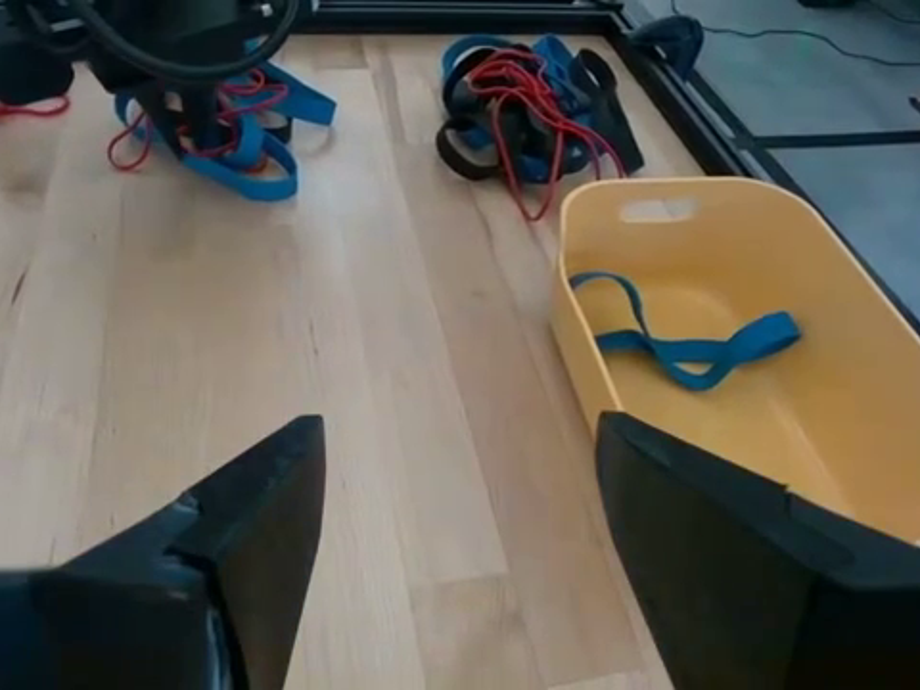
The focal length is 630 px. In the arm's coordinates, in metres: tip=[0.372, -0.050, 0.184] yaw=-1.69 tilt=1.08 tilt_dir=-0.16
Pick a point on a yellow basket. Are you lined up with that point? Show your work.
Yellow basket: at (844, 418)
Where the gripper would land if it went straight down: below the image
Error right in the image ≈ 0.232 m
Error up in the image ≈ 0.120 m
Image right, in the arm's axes = (cos(yaw), sin(yaw)) = (cos(-1.69), sin(-1.69)) = (-0.119, -0.993)
Image up, in the arm's axes = (-sin(yaw), cos(yaw)) = (0.993, -0.119)
Move = error right × image right + error up × image up = 0.232 × (-0.119, -0.993) + 0.120 × (0.993, -0.119) = (0.092, -0.245) m
New position = tip + move = (0.372, -0.050) + (0.092, -0.245) = (0.464, -0.295) m
Distance to move = √(0.092² + (-0.245)²) = 0.262 m
Lined up (within 0.02 m)? 0.262 ≥ 0.02, so no
